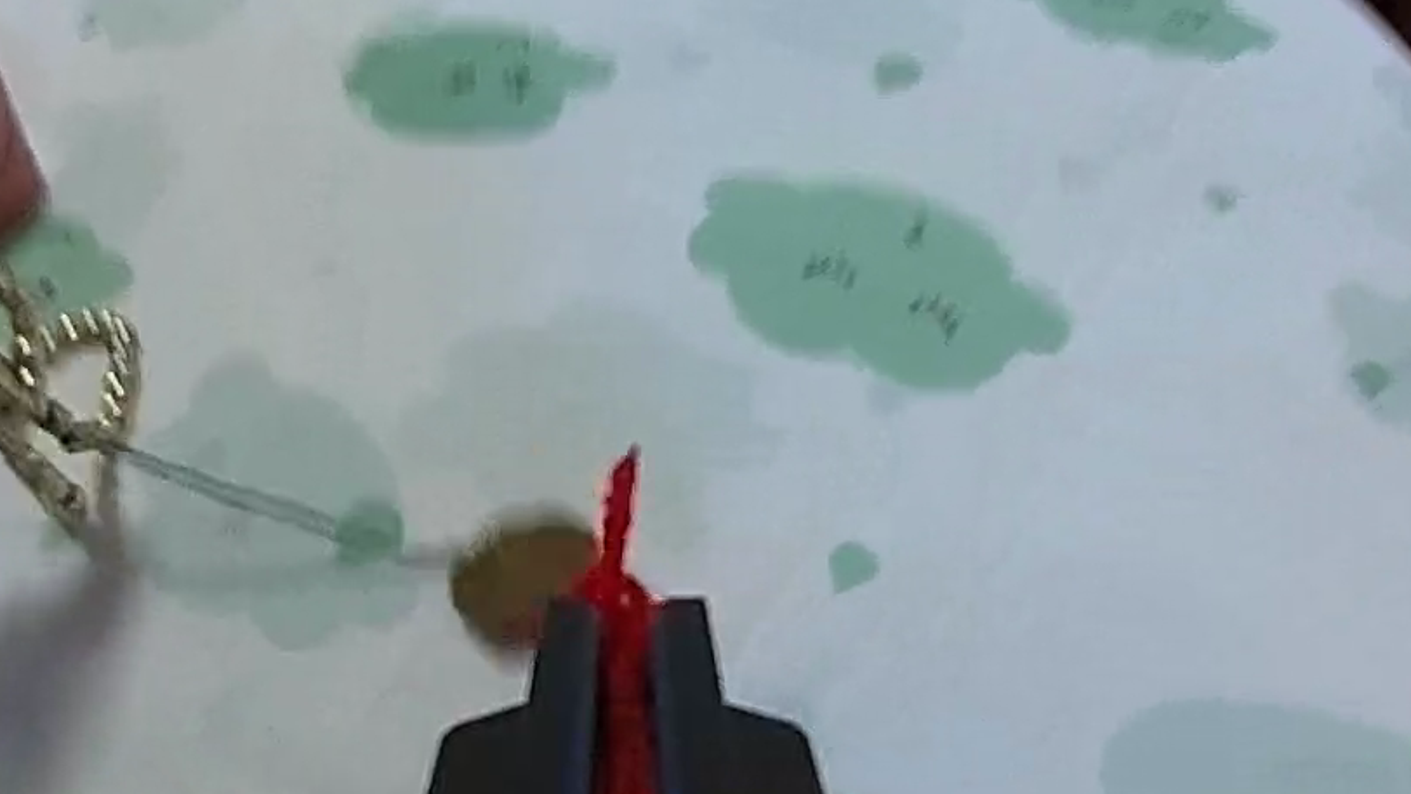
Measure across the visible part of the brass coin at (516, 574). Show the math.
True size ~ 2.3 cm
Endpoints: (474, 637), (557, 513)
Size in the image = sqrt((557 - 474)**2 + (637 - 513)**2) = 149 px
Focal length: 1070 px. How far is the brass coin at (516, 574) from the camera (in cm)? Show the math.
Distance = focal length * true size / size in the image = 1070 * 2.3 / 149 = 16.5 cm
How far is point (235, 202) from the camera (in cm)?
22.1
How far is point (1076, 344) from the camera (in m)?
0.173
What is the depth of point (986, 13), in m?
0.234
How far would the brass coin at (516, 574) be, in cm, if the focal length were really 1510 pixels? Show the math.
Distance = focal length * true size / size in the image = 1510 * 2.3 / 149 = 23.3 cm
